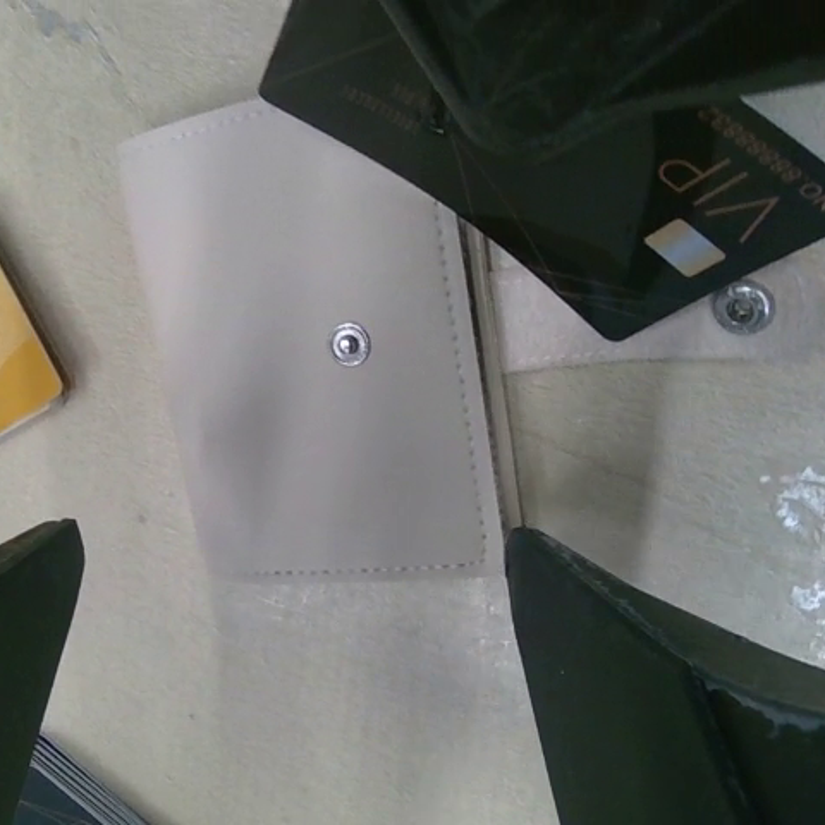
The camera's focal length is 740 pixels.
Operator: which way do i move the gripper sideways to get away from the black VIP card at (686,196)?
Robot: Left.
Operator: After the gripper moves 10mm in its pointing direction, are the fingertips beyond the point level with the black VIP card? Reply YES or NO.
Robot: NO.
